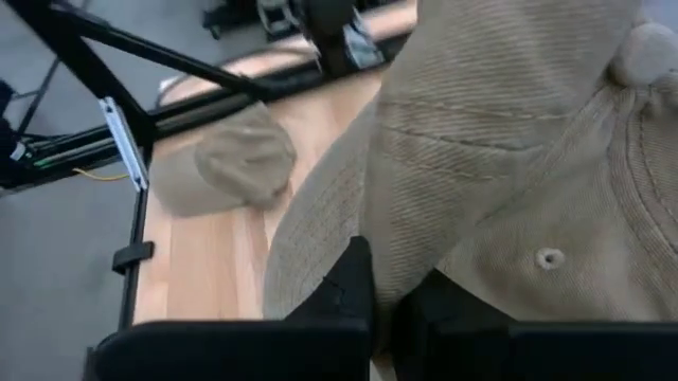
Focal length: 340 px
With an aperture of 20 centimeters, is the gripper too narrow for the tan hat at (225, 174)? (Y/N) N
In this image, would the tan hat be right or left of the cloth at (498, 173)? left
Depth from the camera, the cloth at (498, 173) as reference: is the tan hat farther or closer? farther
